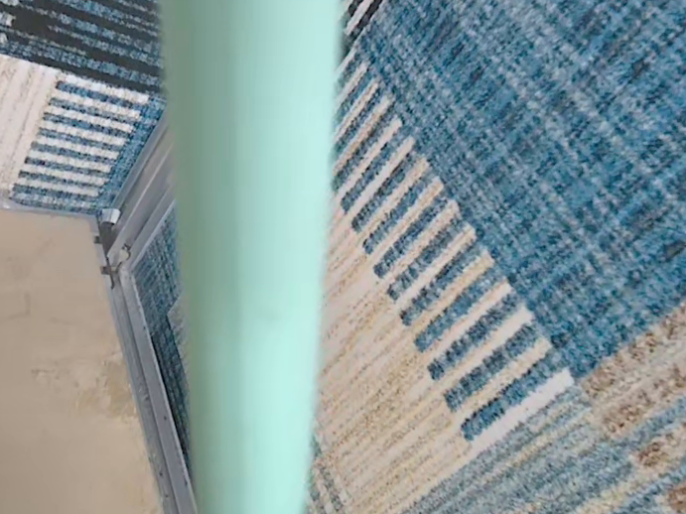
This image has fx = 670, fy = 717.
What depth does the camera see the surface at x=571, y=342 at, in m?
Looks like 0.293 m.
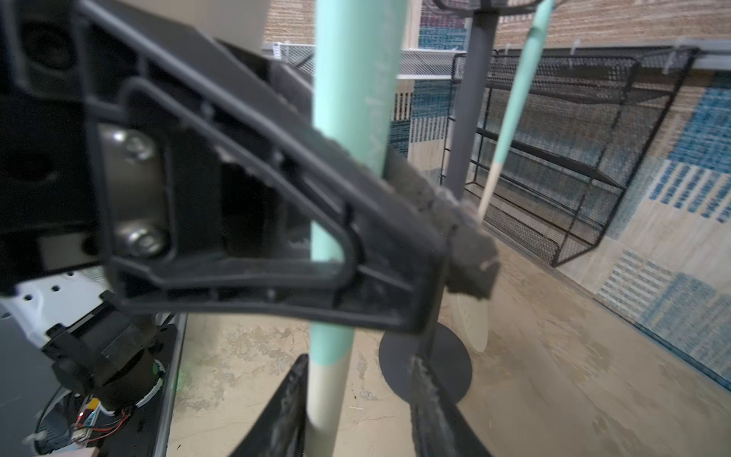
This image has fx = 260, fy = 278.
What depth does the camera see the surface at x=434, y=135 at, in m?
Looks like 0.747 m.
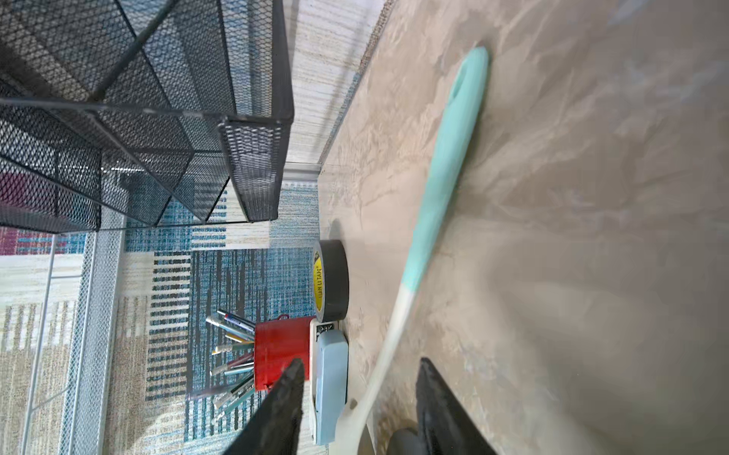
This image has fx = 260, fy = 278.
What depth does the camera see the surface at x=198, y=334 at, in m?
Looks like 0.490 m.
